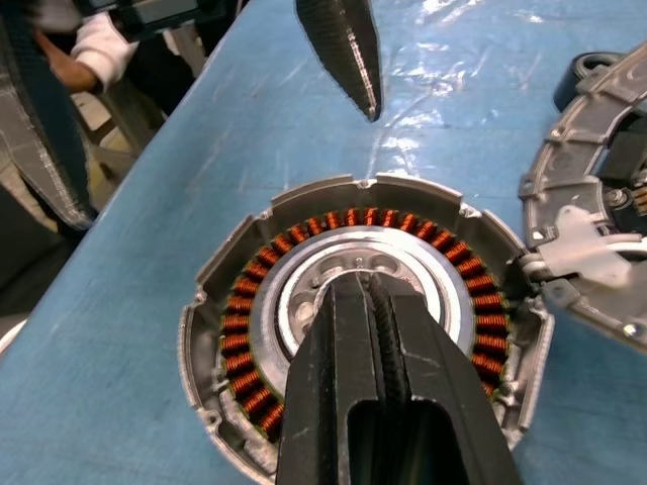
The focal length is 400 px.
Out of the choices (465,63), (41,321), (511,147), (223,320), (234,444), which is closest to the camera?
(234,444)

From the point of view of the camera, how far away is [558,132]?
0.113 metres

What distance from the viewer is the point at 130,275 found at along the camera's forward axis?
0.167 meters

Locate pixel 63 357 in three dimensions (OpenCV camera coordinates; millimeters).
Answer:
(-94, 42, 145)

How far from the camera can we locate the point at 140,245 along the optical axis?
178 millimetres

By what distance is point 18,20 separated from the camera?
9.9cm

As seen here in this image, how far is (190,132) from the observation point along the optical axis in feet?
0.771

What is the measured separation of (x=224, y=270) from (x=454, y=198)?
0.073 meters

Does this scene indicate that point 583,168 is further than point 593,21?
No

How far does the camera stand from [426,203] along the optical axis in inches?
5.01

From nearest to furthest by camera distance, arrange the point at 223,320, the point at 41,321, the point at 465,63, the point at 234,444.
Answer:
the point at 234,444, the point at 223,320, the point at 41,321, the point at 465,63

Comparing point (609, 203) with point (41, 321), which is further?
point (41, 321)

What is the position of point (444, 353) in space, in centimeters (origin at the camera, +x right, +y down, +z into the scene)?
(2.1, 1.8, 6.6)

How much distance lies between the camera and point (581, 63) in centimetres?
17.4

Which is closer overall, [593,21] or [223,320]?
[223,320]

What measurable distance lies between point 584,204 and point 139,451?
5.66 inches

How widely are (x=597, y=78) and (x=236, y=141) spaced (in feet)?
0.553

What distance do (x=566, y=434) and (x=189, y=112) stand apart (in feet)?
0.811

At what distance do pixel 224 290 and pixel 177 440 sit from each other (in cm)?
4.8

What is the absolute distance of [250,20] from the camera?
33.3 cm

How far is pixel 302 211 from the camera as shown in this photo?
133mm

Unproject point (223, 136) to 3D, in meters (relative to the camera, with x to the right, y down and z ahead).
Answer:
(-0.054, -0.061, 0.229)
